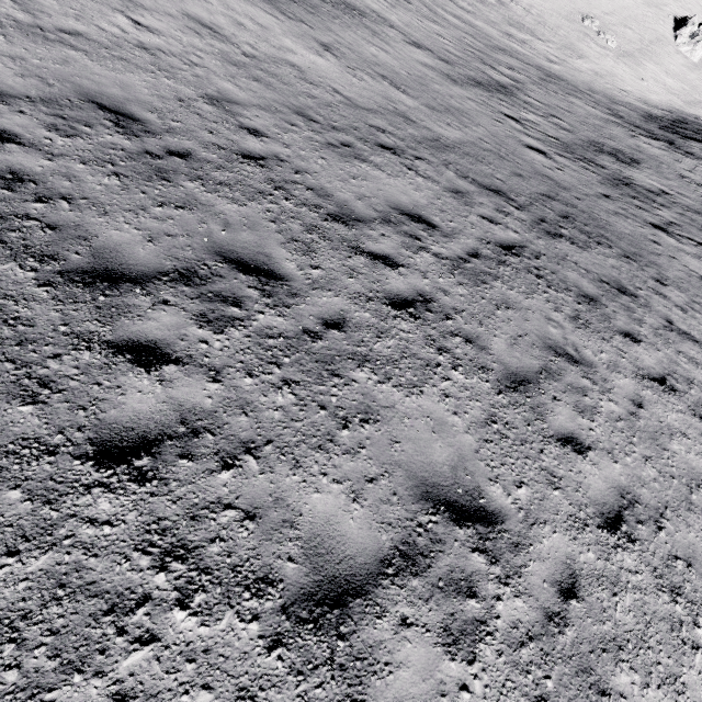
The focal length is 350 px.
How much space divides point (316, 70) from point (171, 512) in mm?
12549

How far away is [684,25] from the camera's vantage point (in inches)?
2037

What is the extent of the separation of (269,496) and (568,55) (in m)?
56.4

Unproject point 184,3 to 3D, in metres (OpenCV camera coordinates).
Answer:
(-4.59, -9.59, 9.70)

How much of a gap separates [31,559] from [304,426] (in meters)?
2.31

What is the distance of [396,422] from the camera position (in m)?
4.27

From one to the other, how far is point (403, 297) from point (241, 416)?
10.8 feet

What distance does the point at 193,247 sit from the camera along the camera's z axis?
4.81m

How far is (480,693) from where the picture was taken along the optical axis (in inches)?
120

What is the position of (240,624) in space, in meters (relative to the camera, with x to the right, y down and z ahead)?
(-0.85, 2.10, 2.70)

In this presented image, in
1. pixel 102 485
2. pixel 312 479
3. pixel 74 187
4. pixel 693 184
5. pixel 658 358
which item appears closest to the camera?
pixel 102 485

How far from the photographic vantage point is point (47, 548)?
8.39ft

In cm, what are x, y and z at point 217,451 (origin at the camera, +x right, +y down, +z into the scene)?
(-128, 96, 336)

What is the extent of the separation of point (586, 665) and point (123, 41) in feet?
42.1

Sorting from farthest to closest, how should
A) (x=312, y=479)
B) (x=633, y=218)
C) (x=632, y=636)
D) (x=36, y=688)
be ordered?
(x=633, y=218), (x=632, y=636), (x=312, y=479), (x=36, y=688)

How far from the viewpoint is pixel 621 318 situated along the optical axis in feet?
26.4

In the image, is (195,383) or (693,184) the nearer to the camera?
(195,383)

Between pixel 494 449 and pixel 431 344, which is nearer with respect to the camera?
pixel 494 449

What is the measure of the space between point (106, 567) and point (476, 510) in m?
3.54

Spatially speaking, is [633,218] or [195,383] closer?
[195,383]

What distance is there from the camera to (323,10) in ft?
47.4

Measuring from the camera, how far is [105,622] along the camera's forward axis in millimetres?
2443

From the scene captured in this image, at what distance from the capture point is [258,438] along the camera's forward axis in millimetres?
3574
